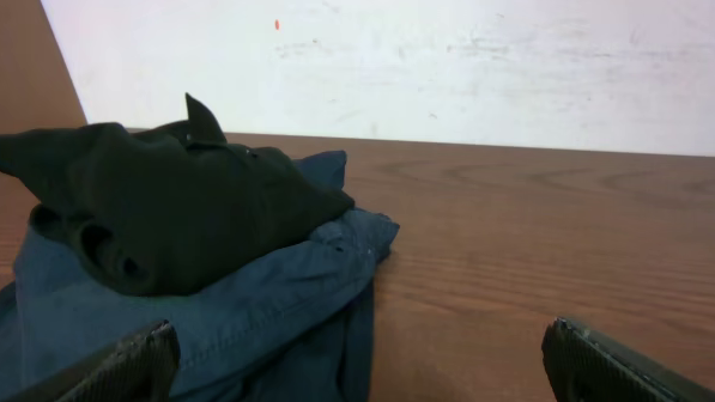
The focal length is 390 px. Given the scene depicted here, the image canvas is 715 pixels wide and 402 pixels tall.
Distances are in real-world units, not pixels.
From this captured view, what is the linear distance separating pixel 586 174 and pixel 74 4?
764 millimetres

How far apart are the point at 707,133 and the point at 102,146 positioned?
722 millimetres

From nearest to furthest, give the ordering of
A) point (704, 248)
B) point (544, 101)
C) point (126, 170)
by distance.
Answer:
point (126, 170)
point (704, 248)
point (544, 101)

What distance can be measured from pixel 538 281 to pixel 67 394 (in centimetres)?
35.3

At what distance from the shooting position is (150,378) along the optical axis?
0.084 meters

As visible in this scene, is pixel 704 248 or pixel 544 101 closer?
pixel 704 248

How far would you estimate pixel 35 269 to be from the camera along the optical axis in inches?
9.07

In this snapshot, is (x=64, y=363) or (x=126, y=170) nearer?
(x=64, y=363)

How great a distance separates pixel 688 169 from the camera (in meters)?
0.524

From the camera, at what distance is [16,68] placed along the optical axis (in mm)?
557

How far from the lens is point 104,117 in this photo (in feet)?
2.168

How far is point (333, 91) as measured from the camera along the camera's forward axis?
0.578 meters

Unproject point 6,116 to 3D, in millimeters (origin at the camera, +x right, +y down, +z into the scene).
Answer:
(-497, -120, 553)

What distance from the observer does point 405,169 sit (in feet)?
1.721

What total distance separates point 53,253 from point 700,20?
702 millimetres

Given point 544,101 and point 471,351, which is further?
point 544,101

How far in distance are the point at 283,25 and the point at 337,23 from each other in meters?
0.077

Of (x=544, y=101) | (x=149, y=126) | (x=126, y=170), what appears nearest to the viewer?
(x=126, y=170)

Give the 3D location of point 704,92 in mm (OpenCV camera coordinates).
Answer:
(469, -146, 513)

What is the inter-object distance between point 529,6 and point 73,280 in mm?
544

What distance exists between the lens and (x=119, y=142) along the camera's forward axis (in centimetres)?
22.4

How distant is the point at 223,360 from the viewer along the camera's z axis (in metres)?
0.199

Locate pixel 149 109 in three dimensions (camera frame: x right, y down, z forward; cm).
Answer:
(-34.2, -15.1, 64.1)
